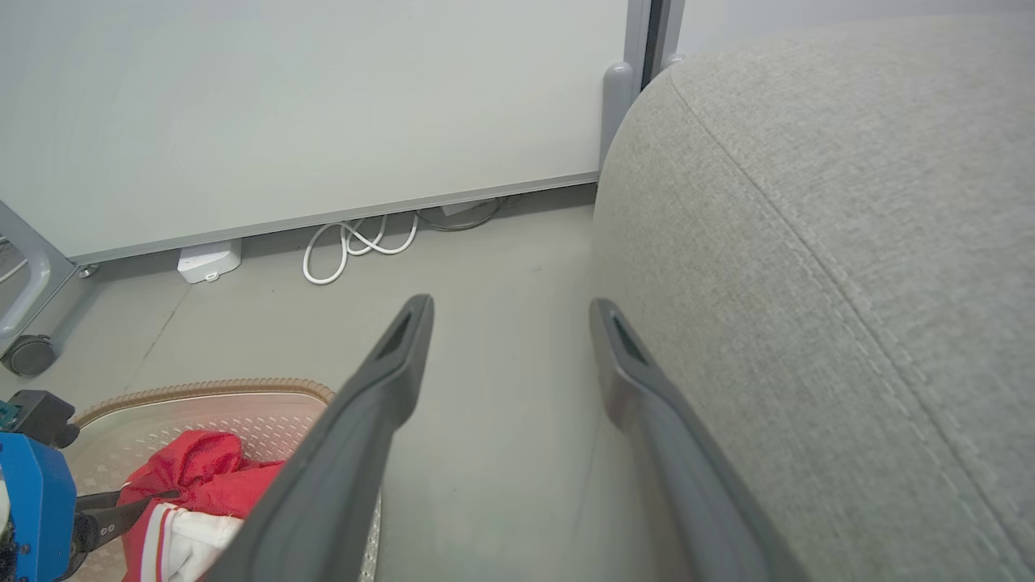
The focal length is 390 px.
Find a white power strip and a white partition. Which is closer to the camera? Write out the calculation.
White power strip: pixel (209, 261), depth ~ 66.3 cm
White partition: pixel (323, 105), depth ~ 51.1 cm
Comparison: 51.1 < 66.3
Closer: white partition
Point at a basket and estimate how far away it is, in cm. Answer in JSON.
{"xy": [202, 392], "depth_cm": 33.9}
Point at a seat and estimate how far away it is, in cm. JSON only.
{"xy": [809, 243], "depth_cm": 14.2}
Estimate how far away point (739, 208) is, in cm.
17.3
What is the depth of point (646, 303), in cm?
23.6
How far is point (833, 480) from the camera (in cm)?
11.2
